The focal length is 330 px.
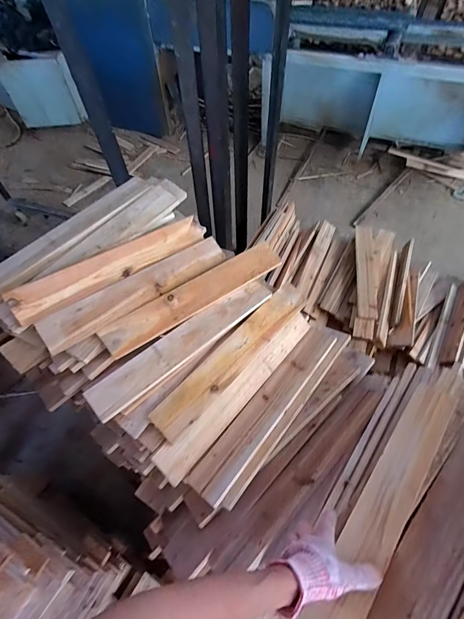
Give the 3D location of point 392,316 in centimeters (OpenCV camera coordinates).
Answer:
(63.0, 2.9, 127.9)

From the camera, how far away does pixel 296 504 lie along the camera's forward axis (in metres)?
0.621

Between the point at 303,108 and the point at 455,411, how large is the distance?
2.234m

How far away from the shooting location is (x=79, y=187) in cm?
231.0

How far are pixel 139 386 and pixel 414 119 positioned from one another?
8.338 ft

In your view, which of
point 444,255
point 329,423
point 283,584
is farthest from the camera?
point 444,255

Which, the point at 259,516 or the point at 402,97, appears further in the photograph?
the point at 402,97

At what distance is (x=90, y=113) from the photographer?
2.382ft

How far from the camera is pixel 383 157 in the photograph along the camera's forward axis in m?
2.416

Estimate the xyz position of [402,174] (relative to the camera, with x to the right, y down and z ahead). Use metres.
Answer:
(1.206, -0.954, 2.302)

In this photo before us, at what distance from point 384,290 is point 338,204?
103.8cm

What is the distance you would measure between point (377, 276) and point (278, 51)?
867 mm

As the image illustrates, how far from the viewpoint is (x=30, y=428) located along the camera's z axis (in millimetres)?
1501

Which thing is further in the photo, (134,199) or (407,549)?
(134,199)

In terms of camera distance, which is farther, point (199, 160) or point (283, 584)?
point (199, 160)

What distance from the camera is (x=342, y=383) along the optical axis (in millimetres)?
774

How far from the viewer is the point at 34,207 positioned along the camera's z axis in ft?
7.190

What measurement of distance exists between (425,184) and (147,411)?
2400 mm

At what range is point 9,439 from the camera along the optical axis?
1.471 meters

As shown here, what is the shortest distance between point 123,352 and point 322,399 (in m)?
0.472

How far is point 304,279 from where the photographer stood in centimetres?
139.6

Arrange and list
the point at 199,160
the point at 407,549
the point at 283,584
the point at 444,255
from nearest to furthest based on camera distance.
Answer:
the point at 283,584 < the point at 407,549 < the point at 199,160 < the point at 444,255

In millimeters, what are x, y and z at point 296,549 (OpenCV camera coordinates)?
(94, 350, 474)
